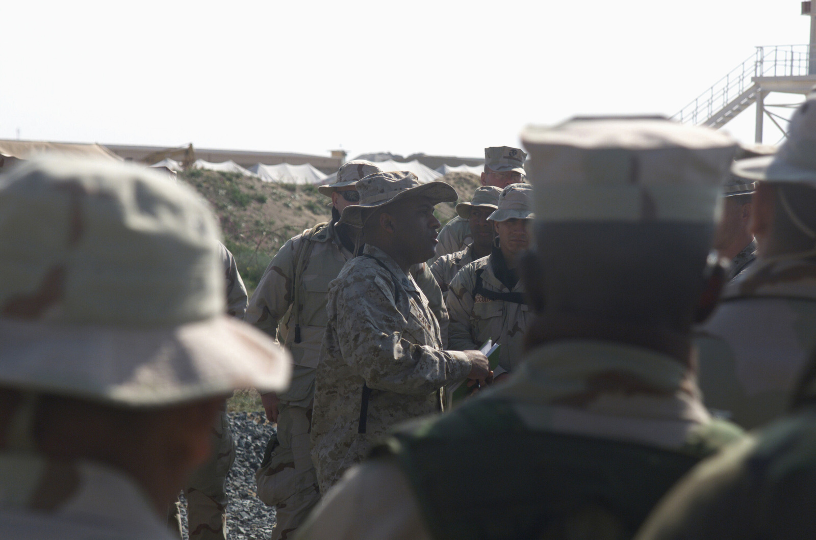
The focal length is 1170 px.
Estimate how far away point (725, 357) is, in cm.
122.5
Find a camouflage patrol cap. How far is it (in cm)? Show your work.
Pixel: (628, 170)
Endpoints: (530, 169), (727, 170)
Size in pixels = √((727 - 530)² + (170 - 169)²) = 197 px
Actual size ≈ 18.0 cm
Depth = focal length · actual size / size in pixels = 1170 · 18.0 / 197 = 106.9 cm
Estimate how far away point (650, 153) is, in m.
1.059
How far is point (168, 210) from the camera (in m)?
0.986
